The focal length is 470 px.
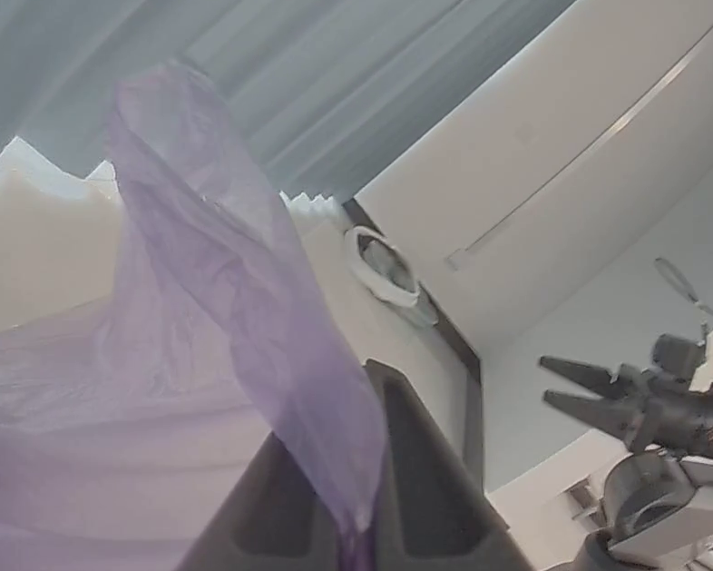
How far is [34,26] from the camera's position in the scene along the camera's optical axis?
1.495 feet

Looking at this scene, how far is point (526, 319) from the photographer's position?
2.183 m

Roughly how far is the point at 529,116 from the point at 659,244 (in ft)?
2.650

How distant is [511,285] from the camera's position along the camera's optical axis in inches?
85.61

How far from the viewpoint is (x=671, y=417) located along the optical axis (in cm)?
34.6

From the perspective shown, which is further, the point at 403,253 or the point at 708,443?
the point at 403,253

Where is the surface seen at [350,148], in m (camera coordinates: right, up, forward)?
(-0.019, 0.467, 1.569)

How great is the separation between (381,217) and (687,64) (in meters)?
1.653

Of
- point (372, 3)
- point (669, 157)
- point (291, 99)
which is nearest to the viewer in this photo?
point (372, 3)

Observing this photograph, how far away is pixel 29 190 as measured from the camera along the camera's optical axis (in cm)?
69.5

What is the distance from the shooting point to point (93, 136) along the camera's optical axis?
28.01 inches

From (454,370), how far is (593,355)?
25.76 inches

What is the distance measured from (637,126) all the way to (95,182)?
85.08 inches

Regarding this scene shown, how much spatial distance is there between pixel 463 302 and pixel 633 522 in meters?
1.906

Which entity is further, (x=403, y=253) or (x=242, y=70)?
(x=403, y=253)

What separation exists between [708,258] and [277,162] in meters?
1.404

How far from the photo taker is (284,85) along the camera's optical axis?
971 mm

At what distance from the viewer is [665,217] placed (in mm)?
1884

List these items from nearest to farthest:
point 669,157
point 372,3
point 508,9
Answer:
point 372,3 → point 508,9 → point 669,157

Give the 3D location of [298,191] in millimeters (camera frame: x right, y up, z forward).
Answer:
(-206, 326, 1645)

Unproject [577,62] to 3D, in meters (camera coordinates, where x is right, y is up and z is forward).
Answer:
(1.053, 0.976, 1.884)

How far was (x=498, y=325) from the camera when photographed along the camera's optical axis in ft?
7.272

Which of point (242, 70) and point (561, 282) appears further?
point (561, 282)
